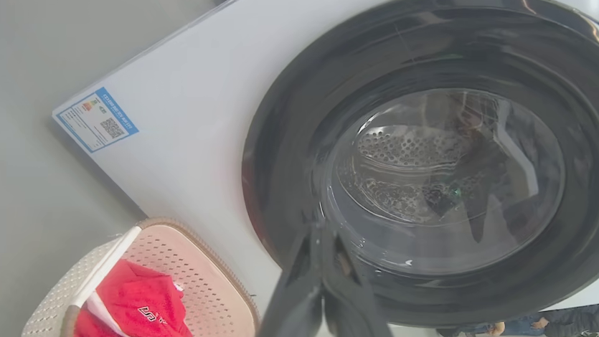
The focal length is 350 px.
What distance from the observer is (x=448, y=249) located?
0.509m

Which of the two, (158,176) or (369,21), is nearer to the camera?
(369,21)

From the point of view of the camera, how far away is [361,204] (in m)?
0.535

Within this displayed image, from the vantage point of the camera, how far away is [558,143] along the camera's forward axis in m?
0.373

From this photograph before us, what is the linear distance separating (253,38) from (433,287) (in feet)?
1.349

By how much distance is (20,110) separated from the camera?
52.2cm

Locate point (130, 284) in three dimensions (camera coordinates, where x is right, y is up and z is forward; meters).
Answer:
(-0.251, -0.173, 0.525)

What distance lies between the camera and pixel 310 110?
402mm

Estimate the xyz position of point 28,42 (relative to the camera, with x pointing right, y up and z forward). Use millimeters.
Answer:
(-404, 187, 565)

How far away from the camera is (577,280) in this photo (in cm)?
41.5

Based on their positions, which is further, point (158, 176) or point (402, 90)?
point (158, 176)

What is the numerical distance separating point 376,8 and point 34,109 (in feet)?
1.649

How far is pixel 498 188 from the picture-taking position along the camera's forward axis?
1.498ft

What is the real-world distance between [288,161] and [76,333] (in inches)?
13.22

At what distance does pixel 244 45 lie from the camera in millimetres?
403

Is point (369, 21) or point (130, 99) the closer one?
point (369, 21)

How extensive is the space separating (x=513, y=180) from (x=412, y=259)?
0.185 metres

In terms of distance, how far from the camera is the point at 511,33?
12.31 inches

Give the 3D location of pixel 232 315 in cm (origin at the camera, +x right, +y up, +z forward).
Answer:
(-11.9, -26.1, 61.0)

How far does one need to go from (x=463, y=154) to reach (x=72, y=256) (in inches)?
22.27

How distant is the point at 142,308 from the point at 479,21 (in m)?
0.546
